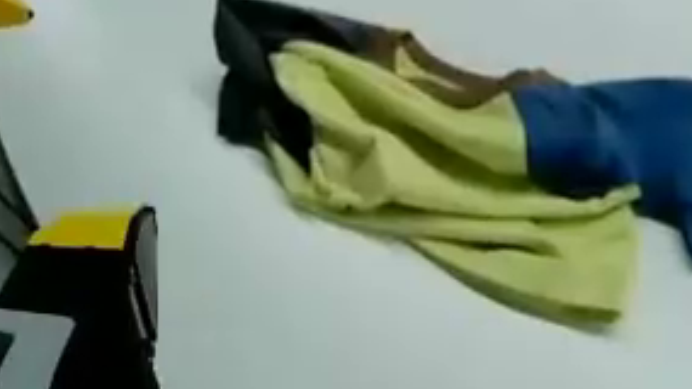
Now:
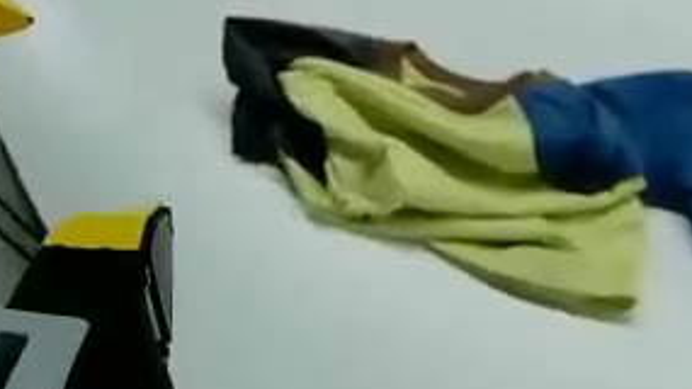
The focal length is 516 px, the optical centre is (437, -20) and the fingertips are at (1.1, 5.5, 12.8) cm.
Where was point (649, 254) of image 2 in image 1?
[637, 265]
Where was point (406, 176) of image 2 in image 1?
[393, 170]
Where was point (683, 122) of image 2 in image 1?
[681, 132]
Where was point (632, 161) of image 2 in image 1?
[627, 168]
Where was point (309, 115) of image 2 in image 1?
[298, 101]
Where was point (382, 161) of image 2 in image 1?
[370, 153]
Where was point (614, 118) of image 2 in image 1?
[611, 122]
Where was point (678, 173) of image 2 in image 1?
[673, 184]
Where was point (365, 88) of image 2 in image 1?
[357, 76]
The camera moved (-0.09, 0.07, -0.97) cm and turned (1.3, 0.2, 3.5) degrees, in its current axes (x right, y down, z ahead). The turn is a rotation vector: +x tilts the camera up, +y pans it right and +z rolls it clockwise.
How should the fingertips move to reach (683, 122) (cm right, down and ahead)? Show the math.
Match in image 1: (681, 132)
Lens distortion: too large to triangulate
Depth by eye ≈ 29.4 cm
Right of the camera ≈ 15.7 cm
Down from the camera ≈ 9.1 cm
Offset = (right, down, depth) - fingertips = (15.7, 9.1, 29.4) - (1.1, 5.5, 12.8) = (14.6, 3.6, 16.6) cm
Would the fingertips close on that exact spot? no
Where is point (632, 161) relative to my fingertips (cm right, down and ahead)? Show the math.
Match in image 1: (627, 168)
Lens distortion: too large to triangulate
Depth by eye ≈ 27.7 cm
Right of the camera ≈ 11.5 cm
Down from the camera ≈ 10.7 cm
Offset = (right, down, depth) - fingertips = (11.5, 10.7, 27.7) - (1.1, 5.5, 12.8) = (10.4, 5.2, 14.9) cm
Would the fingertips close on that exact spot? no
